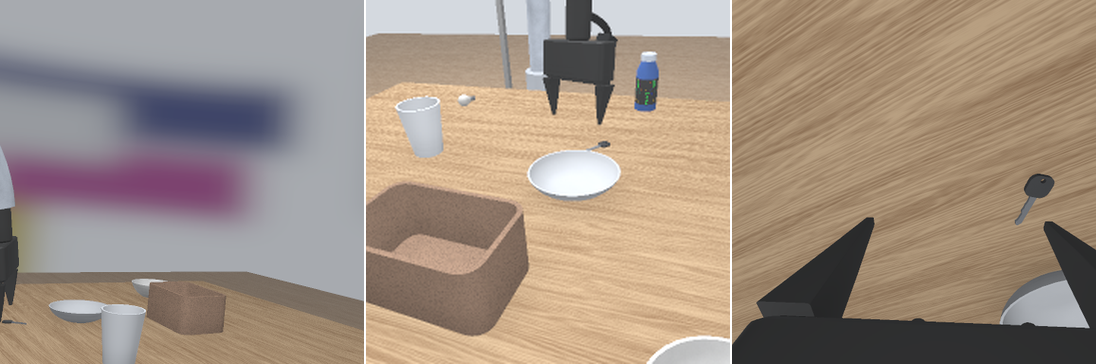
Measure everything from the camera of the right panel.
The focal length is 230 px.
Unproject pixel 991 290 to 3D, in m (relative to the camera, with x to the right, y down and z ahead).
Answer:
(0.088, 0.122, 0.245)

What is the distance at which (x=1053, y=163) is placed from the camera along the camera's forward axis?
15.4 cm

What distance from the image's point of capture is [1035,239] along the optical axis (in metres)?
0.20

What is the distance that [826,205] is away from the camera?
7.37 inches

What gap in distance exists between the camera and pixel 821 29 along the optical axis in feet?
0.40

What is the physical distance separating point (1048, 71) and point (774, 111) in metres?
0.17

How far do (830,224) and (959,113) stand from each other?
140 millimetres

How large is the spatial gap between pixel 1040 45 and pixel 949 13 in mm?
51

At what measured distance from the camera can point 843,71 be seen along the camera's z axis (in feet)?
0.43

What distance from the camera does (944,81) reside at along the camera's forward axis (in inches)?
5.12

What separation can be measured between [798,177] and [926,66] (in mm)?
119

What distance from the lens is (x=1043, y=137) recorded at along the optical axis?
14.4 cm

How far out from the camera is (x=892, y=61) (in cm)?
12.6

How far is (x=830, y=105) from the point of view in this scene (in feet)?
0.47

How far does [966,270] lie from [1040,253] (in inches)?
2.93

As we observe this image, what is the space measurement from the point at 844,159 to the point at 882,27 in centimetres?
8.4

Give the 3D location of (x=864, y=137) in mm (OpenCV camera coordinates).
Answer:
(-32, -29, 153)

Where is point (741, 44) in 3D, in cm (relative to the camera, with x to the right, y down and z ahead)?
(-9.0, -7.3, 12.8)
